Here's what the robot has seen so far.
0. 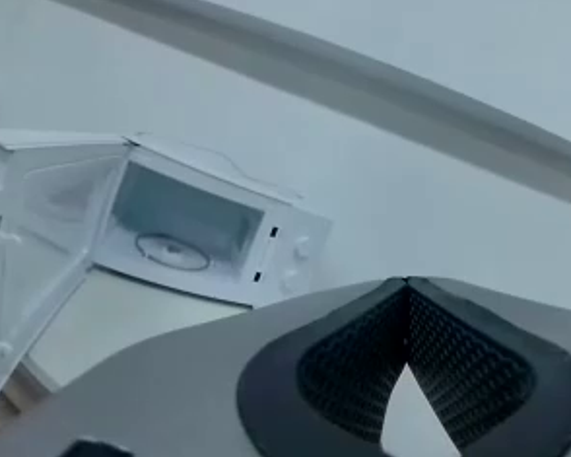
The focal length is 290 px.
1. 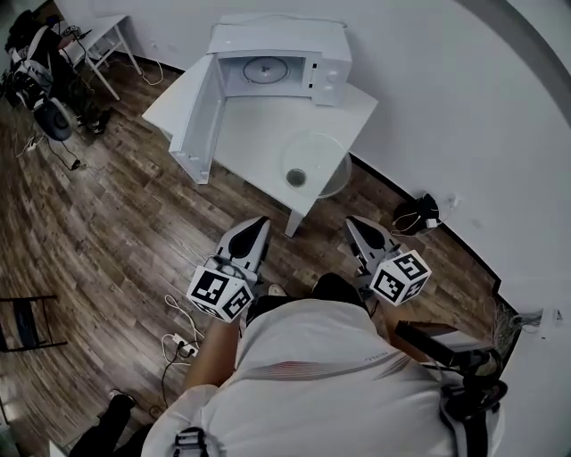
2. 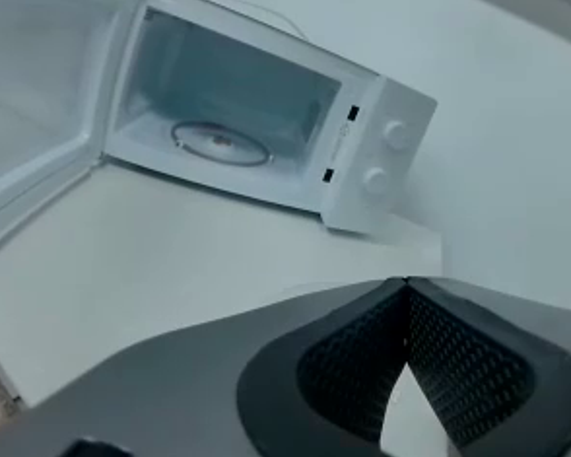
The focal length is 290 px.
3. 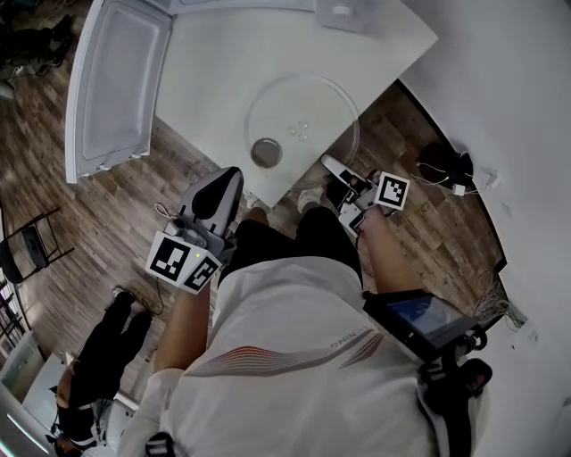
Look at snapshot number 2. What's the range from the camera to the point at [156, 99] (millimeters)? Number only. 558
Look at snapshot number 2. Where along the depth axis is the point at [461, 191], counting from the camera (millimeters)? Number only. 642
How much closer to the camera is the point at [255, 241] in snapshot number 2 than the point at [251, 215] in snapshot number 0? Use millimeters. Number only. 259
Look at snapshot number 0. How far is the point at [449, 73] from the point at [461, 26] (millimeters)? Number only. 184
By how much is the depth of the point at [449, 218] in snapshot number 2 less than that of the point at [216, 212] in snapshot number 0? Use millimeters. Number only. 138
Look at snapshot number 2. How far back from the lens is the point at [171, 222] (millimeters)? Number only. 394
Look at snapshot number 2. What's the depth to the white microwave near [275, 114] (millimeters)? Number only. 600
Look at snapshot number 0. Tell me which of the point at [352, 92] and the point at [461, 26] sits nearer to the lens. point at [461, 26]
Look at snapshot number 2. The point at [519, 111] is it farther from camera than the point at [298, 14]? No.
